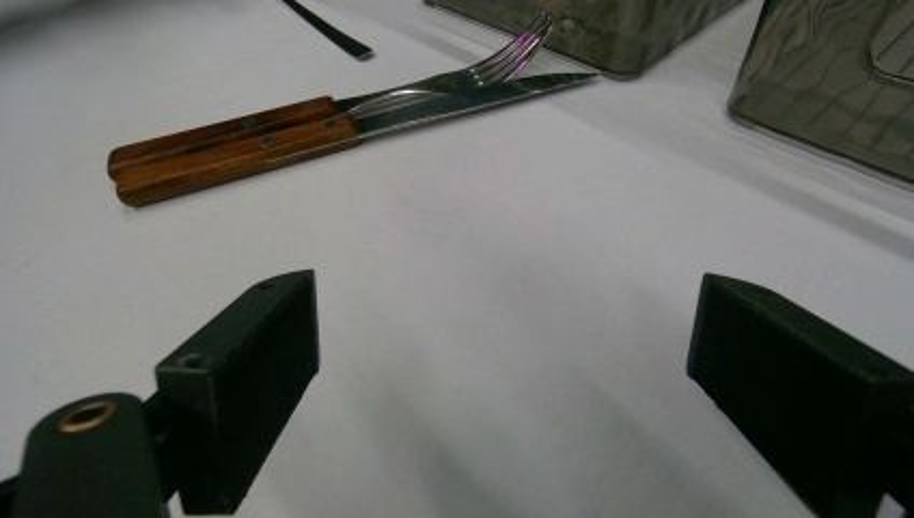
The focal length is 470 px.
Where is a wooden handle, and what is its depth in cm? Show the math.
Pixel: (173, 178)
Endpoints: (116, 190), (355, 131)
Size in pixels = √((355 − 116)² + (190 − 131)²) = 246 px
True size ≈ 9.6 cm
Depth = focal length × true size / size in pixels = 470 × 9.6 / 246 = 18.3 cm
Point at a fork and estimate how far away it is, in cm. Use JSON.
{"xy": [499, 67], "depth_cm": 21.4}
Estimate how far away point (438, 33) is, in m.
0.252
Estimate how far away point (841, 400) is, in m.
0.060
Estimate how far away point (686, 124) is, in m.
0.183
